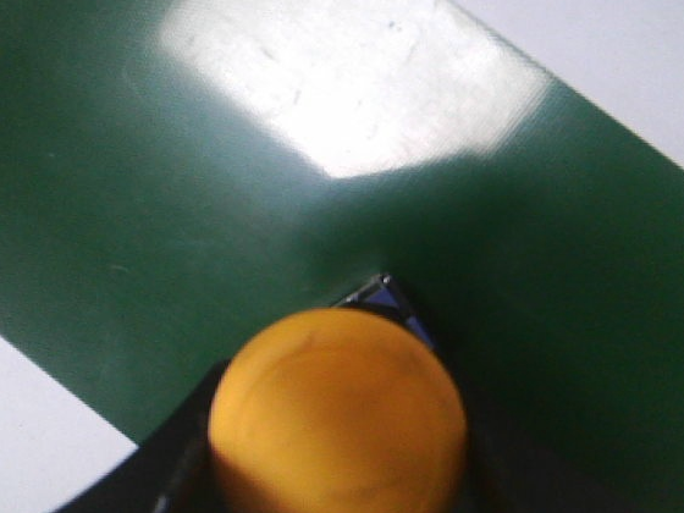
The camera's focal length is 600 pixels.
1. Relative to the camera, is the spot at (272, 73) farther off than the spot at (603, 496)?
yep
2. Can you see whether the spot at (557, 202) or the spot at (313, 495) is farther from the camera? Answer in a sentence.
The spot at (557, 202) sits farther back.
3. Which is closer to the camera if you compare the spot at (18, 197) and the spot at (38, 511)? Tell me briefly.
Closer: the spot at (18, 197)
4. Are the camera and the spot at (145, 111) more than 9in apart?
nope
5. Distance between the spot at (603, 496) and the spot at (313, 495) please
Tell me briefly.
~1.4in
